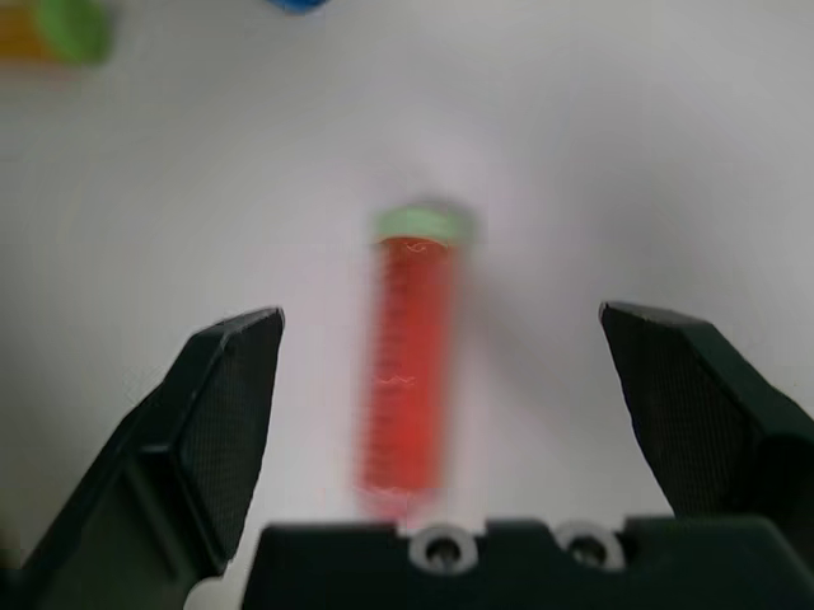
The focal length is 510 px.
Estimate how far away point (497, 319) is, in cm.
19.0
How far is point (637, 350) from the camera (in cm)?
8.9
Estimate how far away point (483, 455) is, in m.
0.179
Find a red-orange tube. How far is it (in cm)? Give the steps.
Location: (412, 360)
Opposite edges: (398, 517), (421, 209)
Apparent size = √((421 − 398)² + (517 − 209)²) = 309 px
True size ≈ 10.9 cm
Distance = focal length × true size ÷ apparent size = 510 × 10.9 ÷ 309 = 18.0 cm
